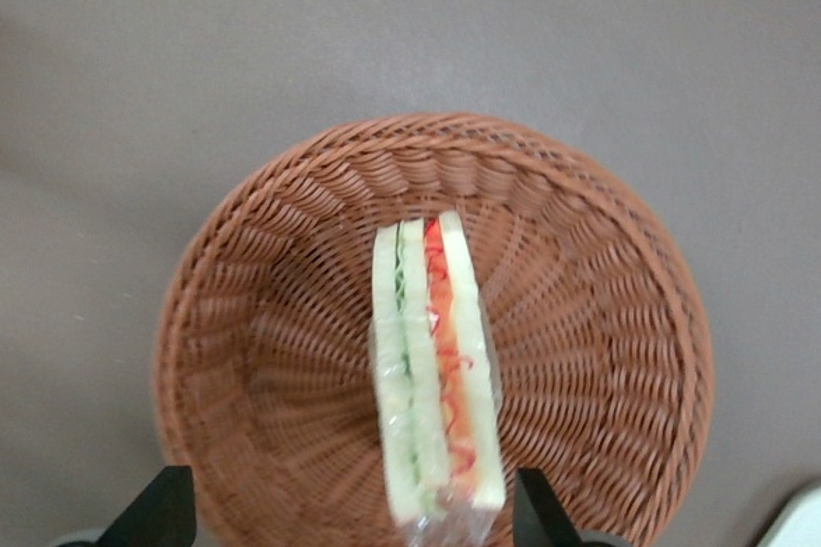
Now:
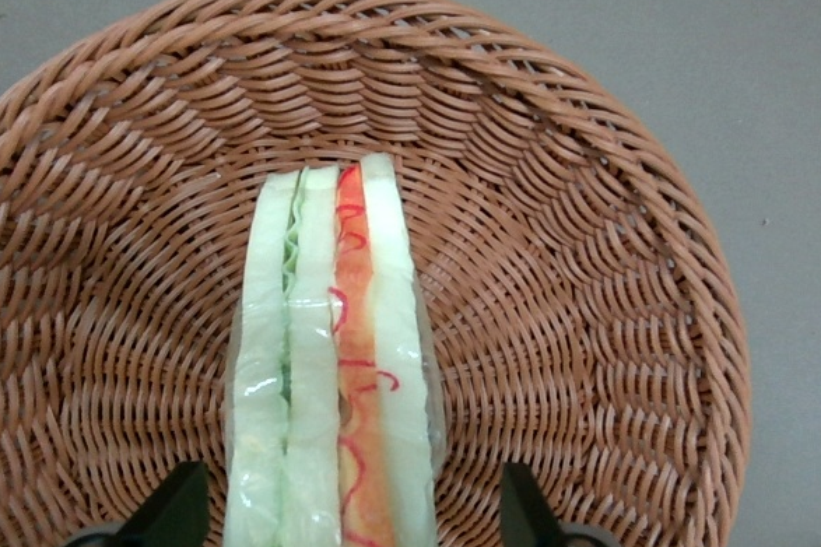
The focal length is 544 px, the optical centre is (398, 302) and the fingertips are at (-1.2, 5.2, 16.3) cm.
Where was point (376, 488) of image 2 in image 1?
[464, 422]
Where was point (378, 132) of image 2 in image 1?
[448, 190]
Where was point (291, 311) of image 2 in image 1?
[405, 323]
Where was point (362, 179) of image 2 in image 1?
[441, 230]
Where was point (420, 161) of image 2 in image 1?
[477, 208]
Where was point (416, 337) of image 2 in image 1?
[481, 335]
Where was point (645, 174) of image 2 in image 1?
[631, 219]
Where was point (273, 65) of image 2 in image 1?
[380, 162]
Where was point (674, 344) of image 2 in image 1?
[659, 329]
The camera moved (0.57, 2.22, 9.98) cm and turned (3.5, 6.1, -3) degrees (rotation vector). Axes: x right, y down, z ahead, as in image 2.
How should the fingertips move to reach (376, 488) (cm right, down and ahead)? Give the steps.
Same point in image 1: (464, 422)
Lens distortion: small
With the camera's turn undone = (464, 422) rotated by (-3.5, -6.1, 3) degrees = (399, 458)
Parallax in y = 458 - 488 = -30 px
Pixels from centre = 458 - 302 = 156 px
Depth = (focal length × move down - pixels from centre × move ahead) / parallax = (544 × 2.22 - 156 × 9.98) / (-30) = (1207.68 - 1556.88) / (-30) = -349.2 / (-30) = 11.6 cm
Right of the camera = (x - centre x) × depth / focal length = (376 - 398) × 11.6 / 544 = -0.5 cm
Down from the camera = (y - centre y) × depth / focal length = (488 - 302) × 11.6 / 544 = 4.0 cm
From the fingertips = (right, down, depth) - fingertips = (-0.5, 4.0, 11.6) - (-1.2, 5.2, 16.3) = (0.7, -1.2, -4.7) cm
Would closing now pinch that exact spot? no
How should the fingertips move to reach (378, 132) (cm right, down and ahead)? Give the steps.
Same point in image 1: (448, 190)
Lens distortion: small
With the camera's turn undone = (448, 190) rotated by (-3.5, -6.1, 3) degrees = (395, 226)
Parallax in y = 226 - 132 = 94 px
Pixels from centre = 226 - 302 = -76 px
Depth = (focal length × move down - pixels from centre × move ahead) / parallax = (544 × 2.22 - (-76) × 9.98) / 94 = (1207.68 - (-758.48)) / 94 = 1966.16 / 94 = 20.9 cm
Right of the camera = (x - centre x) × depth / focal length = (378 - 398) × 20.9 / 544 = -0.8 cm
Down from the camera = (y - centre y) × depth / focal length = (132 - 302) × 20.9 / 544 = -6.5 cm
From the fingertips = (right, down, depth) - fingertips = (-0.8, -6.5, 20.9) - (-1.2, 5.2, 16.3) = (0.4, -11.7, 4.6) cm
Would closing now pinch that exact spot? no
